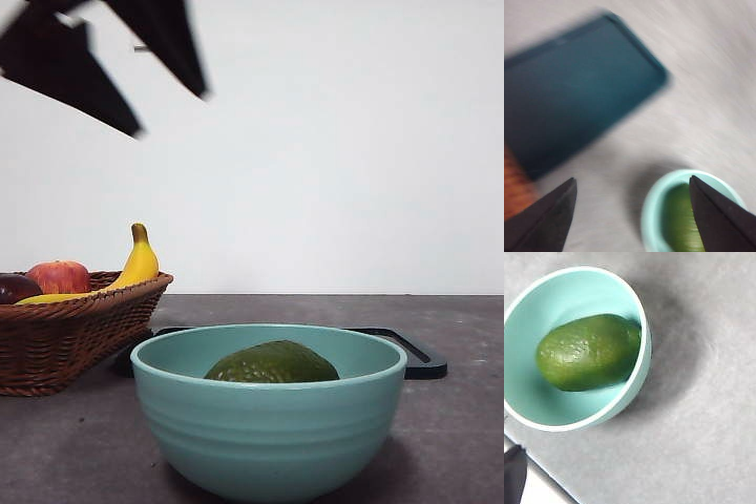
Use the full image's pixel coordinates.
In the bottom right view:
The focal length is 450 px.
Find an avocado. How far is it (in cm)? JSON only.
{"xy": [590, 351], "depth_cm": 30.8}
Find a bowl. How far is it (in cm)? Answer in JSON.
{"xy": [520, 346], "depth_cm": 34.2}
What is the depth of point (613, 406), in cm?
28.5
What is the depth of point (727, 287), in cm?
34.5
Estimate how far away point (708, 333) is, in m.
0.339
